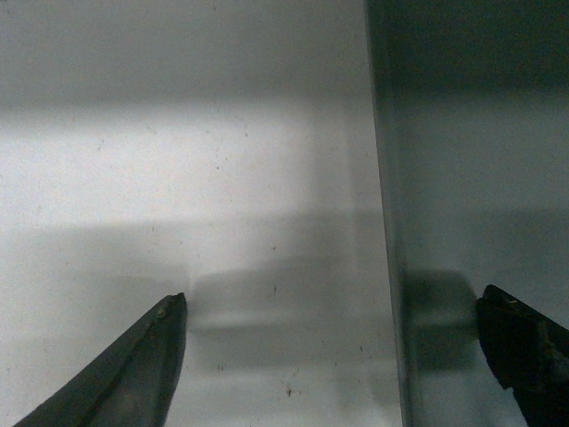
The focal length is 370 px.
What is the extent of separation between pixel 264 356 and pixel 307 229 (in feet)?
0.121

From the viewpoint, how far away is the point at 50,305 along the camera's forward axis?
0.102m

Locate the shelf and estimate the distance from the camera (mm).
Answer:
(178, 178), 109 mm

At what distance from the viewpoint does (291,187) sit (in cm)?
10.7

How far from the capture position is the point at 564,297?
0.345ft

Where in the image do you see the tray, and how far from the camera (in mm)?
(481,178), 111 mm

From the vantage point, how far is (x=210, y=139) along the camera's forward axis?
0.366 feet

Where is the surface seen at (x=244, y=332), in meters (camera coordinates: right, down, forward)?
(-0.011, 0.033, 0.101)

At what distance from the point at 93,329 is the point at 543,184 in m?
0.138

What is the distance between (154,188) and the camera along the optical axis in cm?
10.9

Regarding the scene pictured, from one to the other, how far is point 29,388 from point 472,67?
163 millimetres

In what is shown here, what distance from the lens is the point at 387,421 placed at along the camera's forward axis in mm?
96

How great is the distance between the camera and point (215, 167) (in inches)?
4.32

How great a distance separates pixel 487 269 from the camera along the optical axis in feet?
0.346

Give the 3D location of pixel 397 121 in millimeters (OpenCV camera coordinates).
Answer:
(34, -28, 112)

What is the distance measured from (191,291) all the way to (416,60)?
0.321 ft
